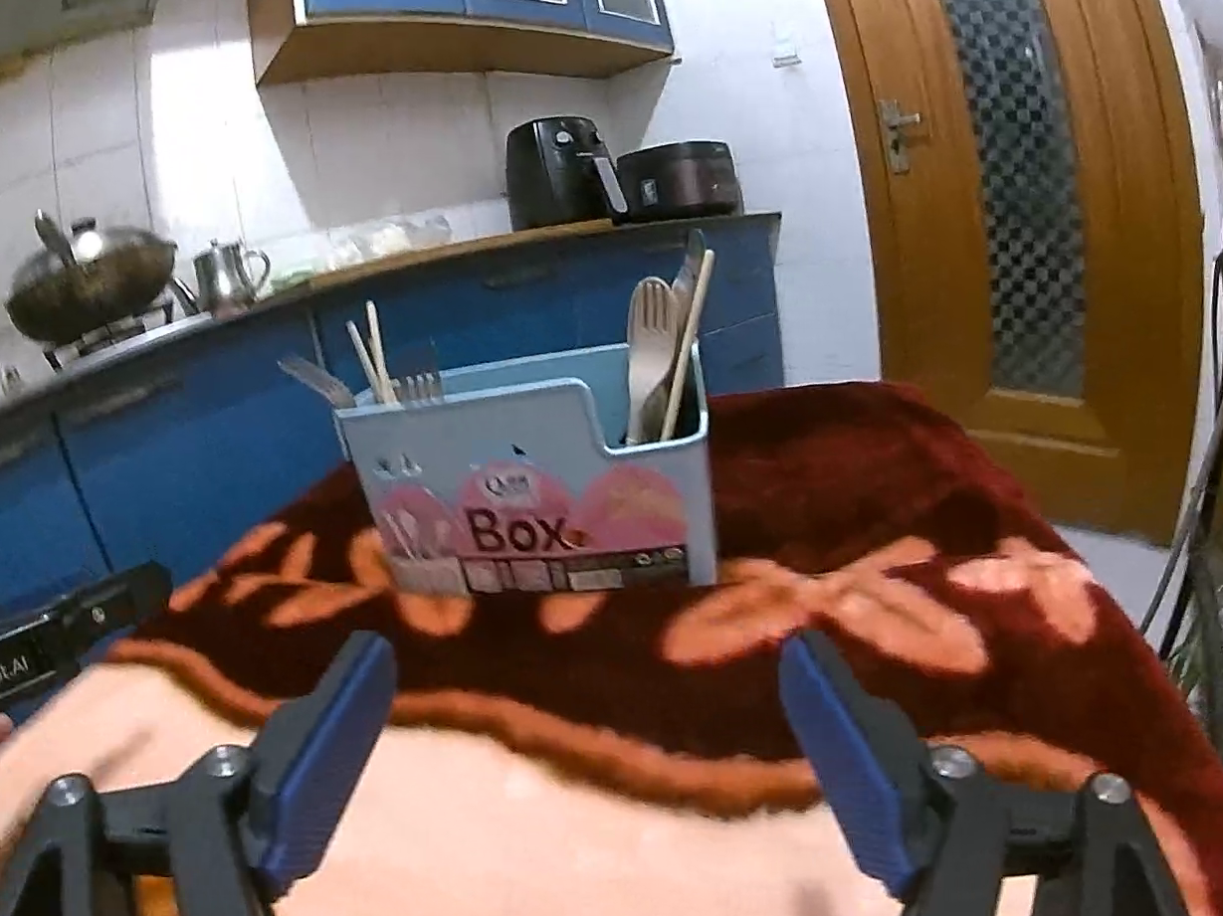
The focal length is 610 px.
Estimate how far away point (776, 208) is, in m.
1.480
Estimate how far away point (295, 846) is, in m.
0.064
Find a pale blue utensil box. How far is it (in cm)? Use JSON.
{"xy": [503, 484], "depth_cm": 29.6}
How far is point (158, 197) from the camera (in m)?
0.923
